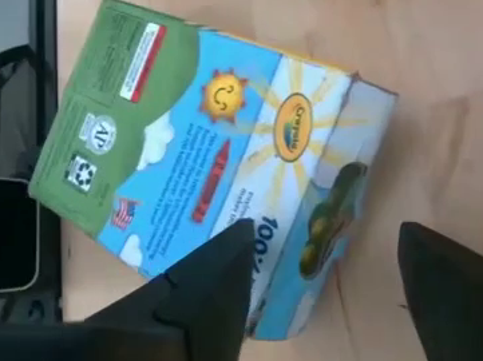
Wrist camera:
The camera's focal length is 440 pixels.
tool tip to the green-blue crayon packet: 3.0cm.
